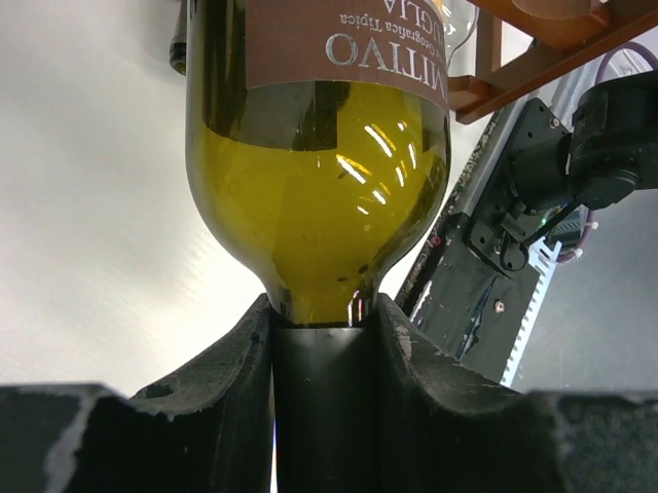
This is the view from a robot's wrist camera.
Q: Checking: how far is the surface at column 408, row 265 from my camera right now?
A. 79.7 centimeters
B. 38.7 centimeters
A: B. 38.7 centimeters
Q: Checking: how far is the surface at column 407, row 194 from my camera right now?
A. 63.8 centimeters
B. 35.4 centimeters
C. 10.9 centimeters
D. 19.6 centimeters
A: C. 10.9 centimeters
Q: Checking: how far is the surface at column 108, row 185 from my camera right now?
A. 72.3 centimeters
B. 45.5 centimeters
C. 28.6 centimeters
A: C. 28.6 centimeters
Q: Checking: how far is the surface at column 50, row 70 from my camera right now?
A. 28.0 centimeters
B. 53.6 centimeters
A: A. 28.0 centimeters
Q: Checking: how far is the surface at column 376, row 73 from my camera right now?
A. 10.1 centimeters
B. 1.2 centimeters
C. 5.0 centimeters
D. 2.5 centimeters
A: A. 10.1 centimeters
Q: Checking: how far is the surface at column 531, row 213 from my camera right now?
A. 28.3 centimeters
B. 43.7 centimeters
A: B. 43.7 centimeters
